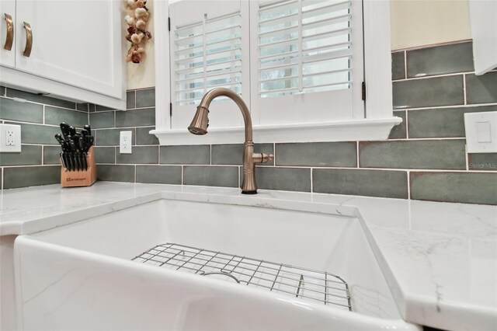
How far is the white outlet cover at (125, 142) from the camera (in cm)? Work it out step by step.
Edges: (125, 131), (125, 153)
True size ≈ 12.7 cm
Size in the image = 153 - 131 = 22 px
Focal length ≈ 230 px
Distance = focal length × true size / size in the image = 230 × 12.7 / 22 = 132.8 cm
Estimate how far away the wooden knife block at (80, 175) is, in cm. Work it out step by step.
Edges: (91, 146), (90, 185)
True size ≈ 19.0 cm
Size in the image = √((91 - 90)² + (185 - 146)²) = 39 px
Distance = focal length × true size / size in the image = 230 × 19.0 / 39 = 112.1 cm
